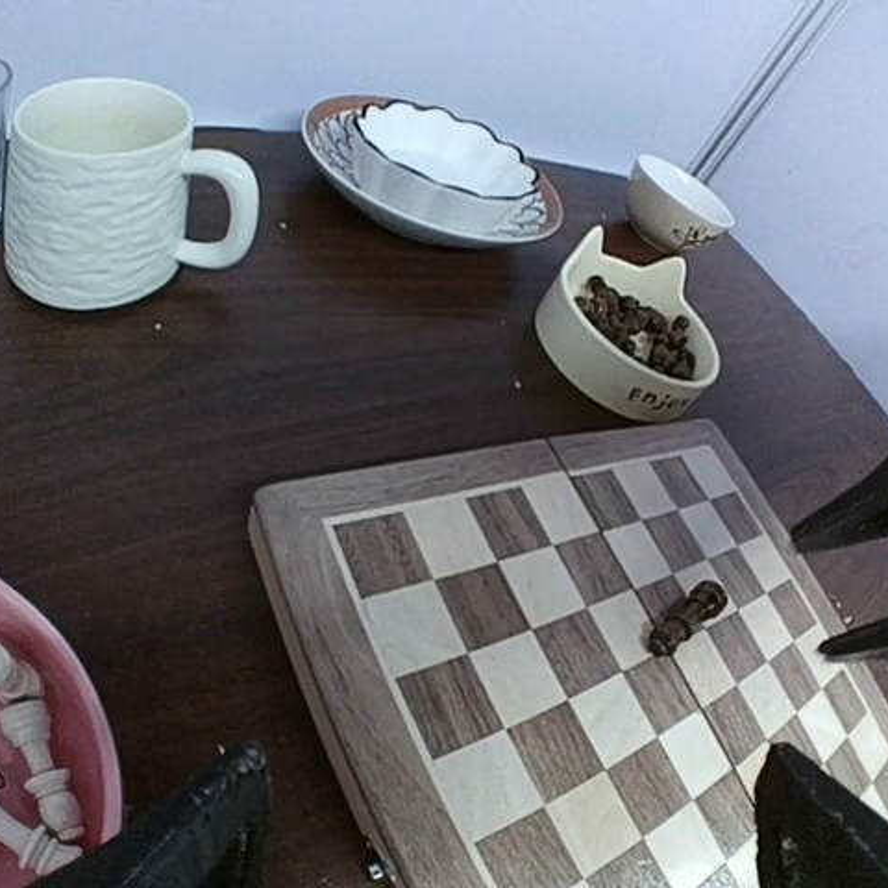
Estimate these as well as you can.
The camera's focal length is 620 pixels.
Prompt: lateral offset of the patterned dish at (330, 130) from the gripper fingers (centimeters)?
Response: left: 13.0

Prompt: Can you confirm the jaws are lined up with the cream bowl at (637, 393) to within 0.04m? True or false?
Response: False.

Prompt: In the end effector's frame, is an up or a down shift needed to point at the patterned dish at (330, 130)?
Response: up

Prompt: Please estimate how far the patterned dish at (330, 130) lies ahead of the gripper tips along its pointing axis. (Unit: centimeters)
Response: 37.7

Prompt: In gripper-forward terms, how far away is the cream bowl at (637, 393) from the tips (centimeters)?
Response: 29.5

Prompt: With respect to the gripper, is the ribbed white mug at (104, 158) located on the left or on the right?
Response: left

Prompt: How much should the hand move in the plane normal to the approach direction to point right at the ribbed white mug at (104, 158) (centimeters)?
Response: left: 16.9; up: 11.9

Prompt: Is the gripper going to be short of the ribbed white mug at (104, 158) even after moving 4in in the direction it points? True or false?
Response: True.

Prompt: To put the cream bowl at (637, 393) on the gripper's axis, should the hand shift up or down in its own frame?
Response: down

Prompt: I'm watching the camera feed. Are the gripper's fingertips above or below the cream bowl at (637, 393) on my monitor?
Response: Below.

